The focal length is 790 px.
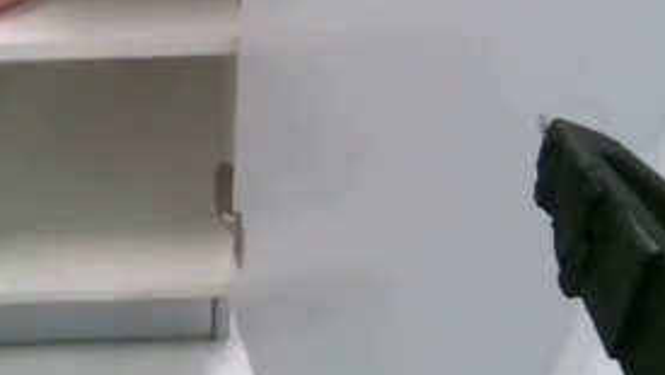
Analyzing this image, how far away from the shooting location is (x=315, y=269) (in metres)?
0.524

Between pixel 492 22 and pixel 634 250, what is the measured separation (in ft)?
0.645

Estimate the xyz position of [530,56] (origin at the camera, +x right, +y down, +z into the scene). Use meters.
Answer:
(0.064, -0.043, 0.276)

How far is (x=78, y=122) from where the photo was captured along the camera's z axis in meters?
0.885

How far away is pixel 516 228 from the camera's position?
0.300m

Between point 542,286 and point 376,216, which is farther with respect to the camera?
point 376,216

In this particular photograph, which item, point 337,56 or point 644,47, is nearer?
point 644,47

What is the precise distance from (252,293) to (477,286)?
0.379 metres

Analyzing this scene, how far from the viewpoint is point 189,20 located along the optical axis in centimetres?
59.5

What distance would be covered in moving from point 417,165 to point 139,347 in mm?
559

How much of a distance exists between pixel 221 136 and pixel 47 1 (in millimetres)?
229

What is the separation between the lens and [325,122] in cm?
46.3

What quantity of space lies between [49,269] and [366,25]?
497 millimetres

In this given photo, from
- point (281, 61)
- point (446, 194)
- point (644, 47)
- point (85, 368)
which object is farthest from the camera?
point (85, 368)

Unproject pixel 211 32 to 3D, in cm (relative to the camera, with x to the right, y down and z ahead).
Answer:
(-9.2, -11.7, 59.5)

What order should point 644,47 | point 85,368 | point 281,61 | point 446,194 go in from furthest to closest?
point 85,368 → point 281,61 → point 446,194 → point 644,47

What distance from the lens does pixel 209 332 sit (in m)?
0.858

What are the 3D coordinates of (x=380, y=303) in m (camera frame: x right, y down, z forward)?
(0.024, 0.062, 0.433)

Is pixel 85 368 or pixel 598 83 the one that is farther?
pixel 85 368

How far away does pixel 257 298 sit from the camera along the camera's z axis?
68.1 centimetres

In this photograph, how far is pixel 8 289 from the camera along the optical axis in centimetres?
74.0

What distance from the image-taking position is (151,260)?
773 millimetres

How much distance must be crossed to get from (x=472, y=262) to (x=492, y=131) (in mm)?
59
